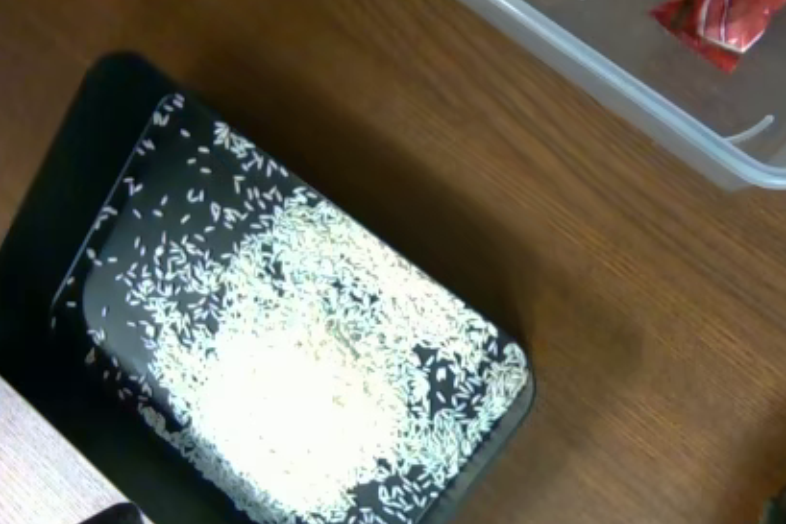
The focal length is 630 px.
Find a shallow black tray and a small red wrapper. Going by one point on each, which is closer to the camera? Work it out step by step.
Shallow black tray: at (43, 352), depth ≈ 36.3 cm
Small red wrapper: at (725, 2), depth ≈ 23.7 cm
Comparison: 23.7 < 36.3
Closer: small red wrapper
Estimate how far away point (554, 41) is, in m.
0.194
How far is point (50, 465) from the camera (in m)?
0.381
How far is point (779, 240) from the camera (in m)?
0.268
